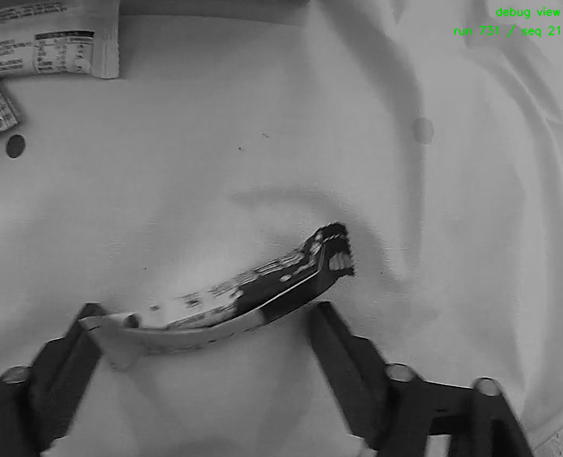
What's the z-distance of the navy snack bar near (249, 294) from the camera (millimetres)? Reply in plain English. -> Roughly 98 mm from the viewpoint.
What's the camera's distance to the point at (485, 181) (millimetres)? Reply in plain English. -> 130 mm, roughly.
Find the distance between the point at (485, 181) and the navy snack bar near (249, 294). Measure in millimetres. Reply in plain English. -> Straight line: 115 mm.
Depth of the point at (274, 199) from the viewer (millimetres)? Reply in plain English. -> About 118 mm from the camera.
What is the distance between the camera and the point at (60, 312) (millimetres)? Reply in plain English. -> The point at (60, 312) sits about 103 mm away.
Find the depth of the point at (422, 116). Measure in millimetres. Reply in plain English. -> Its depth is about 125 mm.
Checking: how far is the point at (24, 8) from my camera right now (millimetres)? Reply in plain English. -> Approximately 89 mm.
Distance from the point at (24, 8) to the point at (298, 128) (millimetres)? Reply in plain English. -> Roughly 134 mm in a straight line.
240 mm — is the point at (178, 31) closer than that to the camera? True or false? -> true
